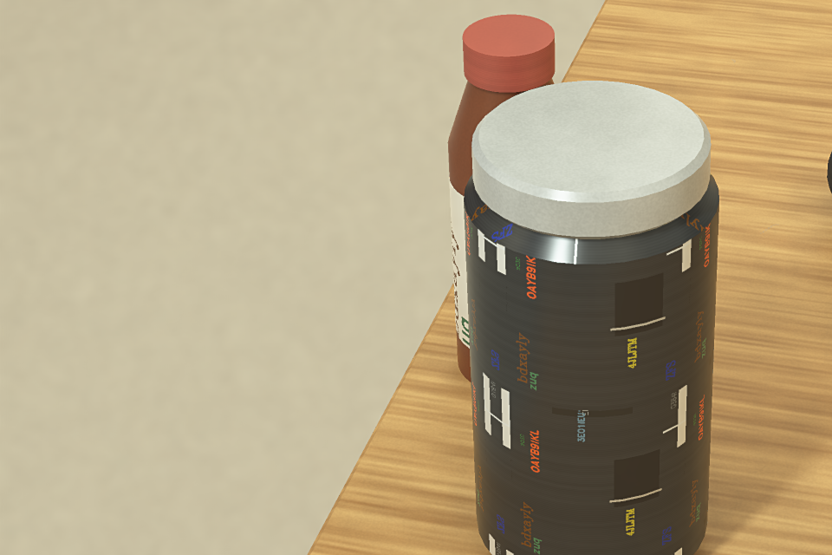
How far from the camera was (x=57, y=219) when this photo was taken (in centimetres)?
234.1

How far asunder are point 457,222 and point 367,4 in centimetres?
207.0

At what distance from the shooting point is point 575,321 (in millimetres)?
587

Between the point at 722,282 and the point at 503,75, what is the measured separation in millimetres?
159

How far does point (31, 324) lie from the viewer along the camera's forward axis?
7.122ft

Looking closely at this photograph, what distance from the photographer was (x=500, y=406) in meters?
0.620

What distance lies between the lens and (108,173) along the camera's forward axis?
2420mm

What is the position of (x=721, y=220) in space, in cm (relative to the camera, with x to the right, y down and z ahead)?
(12.0, -2.2, 82.7)

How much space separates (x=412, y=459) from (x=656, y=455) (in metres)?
0.118

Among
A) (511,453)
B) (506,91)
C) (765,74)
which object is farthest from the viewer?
(765,74)

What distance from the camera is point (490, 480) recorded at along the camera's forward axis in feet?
2.107

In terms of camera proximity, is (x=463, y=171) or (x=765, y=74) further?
(x=765, y=74)

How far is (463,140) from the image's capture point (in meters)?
0.694

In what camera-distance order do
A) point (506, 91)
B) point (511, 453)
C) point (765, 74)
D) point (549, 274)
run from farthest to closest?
point (765, 74) > point (506, 91) > point (511, 453) > point (549, 274)

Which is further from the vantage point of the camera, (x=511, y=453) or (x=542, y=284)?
(x=511, y=453)

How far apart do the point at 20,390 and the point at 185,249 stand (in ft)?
0.934

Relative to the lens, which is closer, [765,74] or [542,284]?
[542,284]

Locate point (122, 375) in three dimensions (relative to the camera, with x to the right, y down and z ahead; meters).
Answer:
(-0.291, 0.097, 2.089)

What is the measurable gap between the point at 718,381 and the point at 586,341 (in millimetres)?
161

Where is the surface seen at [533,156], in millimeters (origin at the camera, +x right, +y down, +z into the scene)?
(33, -34, 587)

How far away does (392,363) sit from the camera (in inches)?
82.02

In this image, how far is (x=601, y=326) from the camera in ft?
1.927

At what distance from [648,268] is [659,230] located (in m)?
0.011
